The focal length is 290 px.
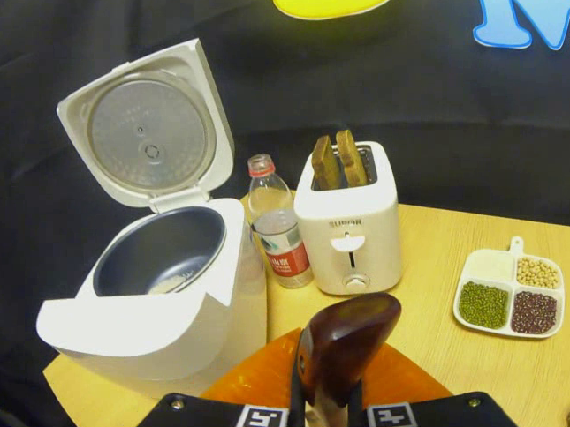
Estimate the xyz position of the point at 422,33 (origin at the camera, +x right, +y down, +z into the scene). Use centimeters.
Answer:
(22.9, -36.6, 36.1)

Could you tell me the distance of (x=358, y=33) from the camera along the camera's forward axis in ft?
1.377

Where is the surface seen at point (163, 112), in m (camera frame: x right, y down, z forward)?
(-0.156, -0.141, 0.313)

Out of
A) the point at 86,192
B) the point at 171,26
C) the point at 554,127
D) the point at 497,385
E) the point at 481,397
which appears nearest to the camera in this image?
the point at 481,397

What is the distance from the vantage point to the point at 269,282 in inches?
16.88

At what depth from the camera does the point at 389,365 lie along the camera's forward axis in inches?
3.77

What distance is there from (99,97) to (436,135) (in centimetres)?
55.7

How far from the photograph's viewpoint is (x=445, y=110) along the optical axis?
42.2 cm

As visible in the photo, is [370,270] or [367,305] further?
[370,270]

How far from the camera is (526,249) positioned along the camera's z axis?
316mm

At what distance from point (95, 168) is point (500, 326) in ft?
1.930

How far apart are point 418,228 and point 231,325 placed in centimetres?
36.1

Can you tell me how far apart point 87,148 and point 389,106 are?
51.9cm

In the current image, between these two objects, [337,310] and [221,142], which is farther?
[221,142]

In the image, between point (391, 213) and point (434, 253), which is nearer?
point (391, 213)

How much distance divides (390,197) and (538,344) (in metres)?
0.278

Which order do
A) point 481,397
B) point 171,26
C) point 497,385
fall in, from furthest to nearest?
point 171,26 → point 497,385 → point 481,397

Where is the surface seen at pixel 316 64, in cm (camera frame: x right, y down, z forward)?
(5.3, -33.6, 49.2)

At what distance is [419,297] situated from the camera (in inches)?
12.83

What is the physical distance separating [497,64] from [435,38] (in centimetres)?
12.3

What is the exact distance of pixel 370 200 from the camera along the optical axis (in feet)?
0.949

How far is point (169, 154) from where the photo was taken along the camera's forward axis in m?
0.354

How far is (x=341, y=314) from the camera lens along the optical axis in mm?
80
